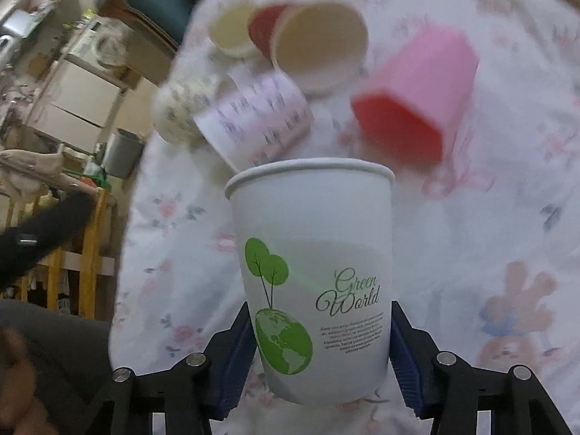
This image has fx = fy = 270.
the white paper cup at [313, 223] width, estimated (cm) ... 5
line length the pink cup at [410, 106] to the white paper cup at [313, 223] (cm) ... 9
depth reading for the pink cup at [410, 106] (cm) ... 12
